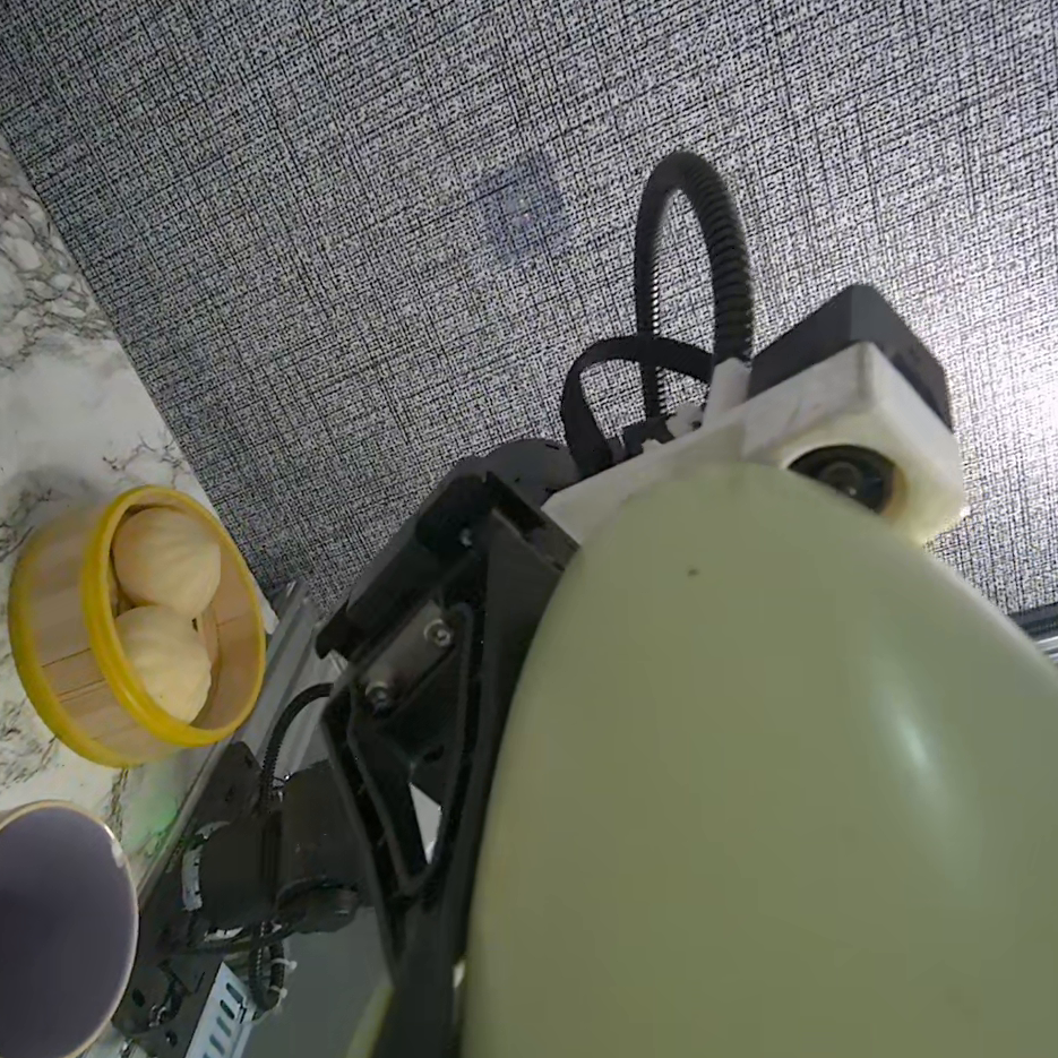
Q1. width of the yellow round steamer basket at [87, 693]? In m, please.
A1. 0.161 m

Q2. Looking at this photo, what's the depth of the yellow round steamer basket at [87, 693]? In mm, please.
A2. Depth: 427 mm.

